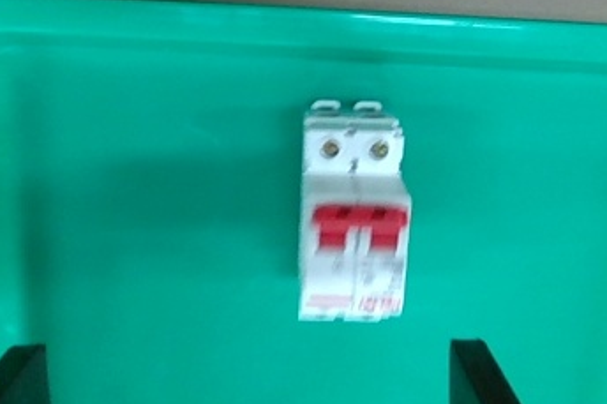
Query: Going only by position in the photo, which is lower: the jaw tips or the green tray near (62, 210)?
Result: the jaw tips
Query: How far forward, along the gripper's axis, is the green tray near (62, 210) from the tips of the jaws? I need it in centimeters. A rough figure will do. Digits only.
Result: 14
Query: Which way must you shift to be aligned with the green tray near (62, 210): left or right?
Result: left
